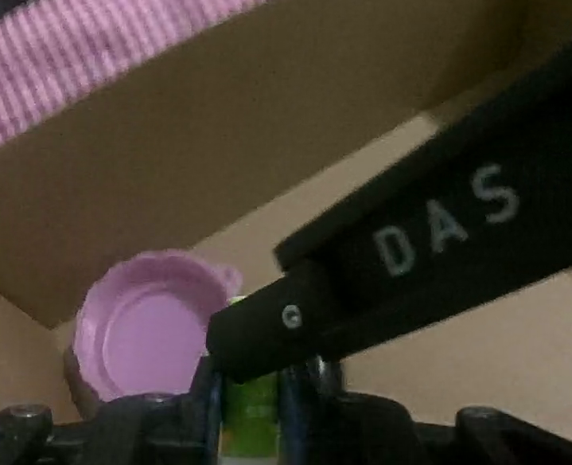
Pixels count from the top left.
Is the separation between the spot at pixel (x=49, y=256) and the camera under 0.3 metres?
yes
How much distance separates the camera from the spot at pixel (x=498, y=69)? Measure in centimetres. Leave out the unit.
30.6
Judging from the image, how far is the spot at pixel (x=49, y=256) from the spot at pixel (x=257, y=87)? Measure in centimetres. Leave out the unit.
11.1
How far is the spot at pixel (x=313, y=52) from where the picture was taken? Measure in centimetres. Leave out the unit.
23.5
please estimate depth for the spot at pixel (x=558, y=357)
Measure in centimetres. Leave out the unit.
22.9
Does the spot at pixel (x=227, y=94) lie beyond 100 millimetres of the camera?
yes
